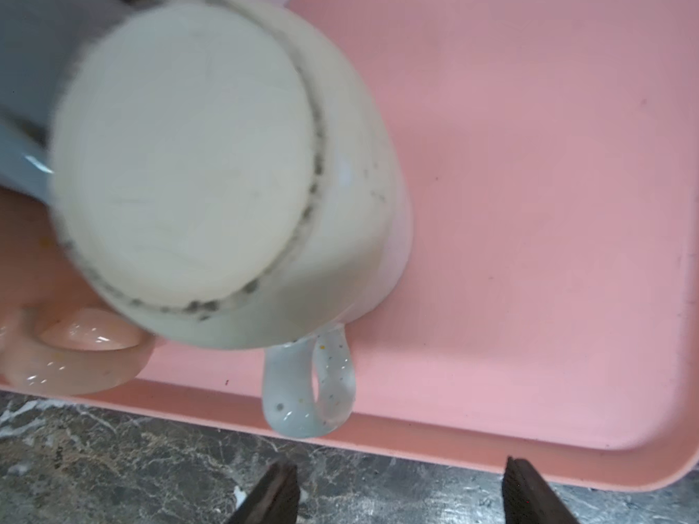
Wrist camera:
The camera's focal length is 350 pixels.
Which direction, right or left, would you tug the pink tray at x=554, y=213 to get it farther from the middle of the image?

right

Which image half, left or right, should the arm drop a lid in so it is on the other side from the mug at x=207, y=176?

right

